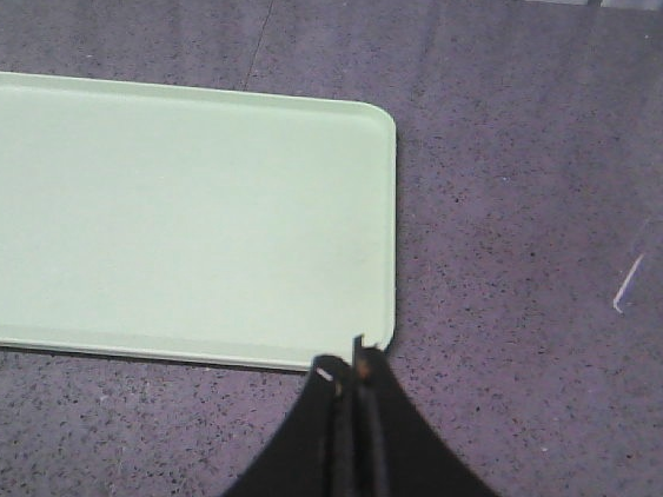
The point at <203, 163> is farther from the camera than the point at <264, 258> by 5.9 cm.
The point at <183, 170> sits 44.2 cm from the camera.
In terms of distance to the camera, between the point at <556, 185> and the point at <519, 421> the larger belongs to the point at <556, 185>.
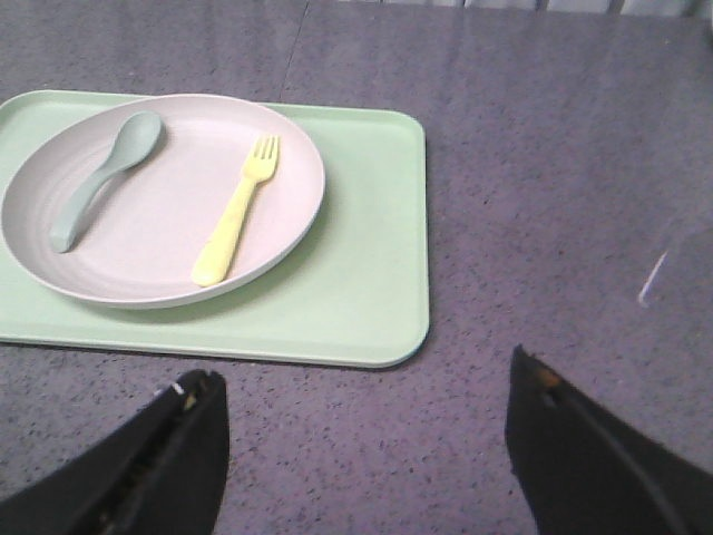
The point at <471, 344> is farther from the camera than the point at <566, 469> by 25.9 cm.
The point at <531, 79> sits 55.7 cm from the camera.
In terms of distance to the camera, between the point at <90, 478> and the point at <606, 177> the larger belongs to the point at <606, 177>.
